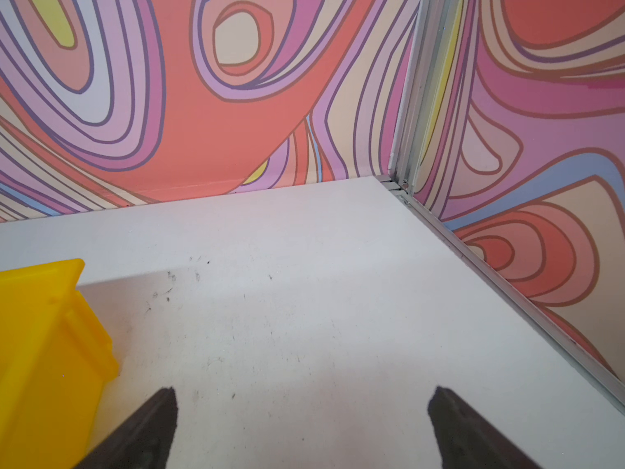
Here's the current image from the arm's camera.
(1) Measured only along the gripper's pointing direction, how far away from the fingertips is the yellow container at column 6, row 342? [centimeters]
Solution: I'd say 7.7 centimeters.
(2) side-to-side offset of the yellow container from fingertips
[centimeters]
Solution: For the yellow container: 19.7 centimeters to the left.
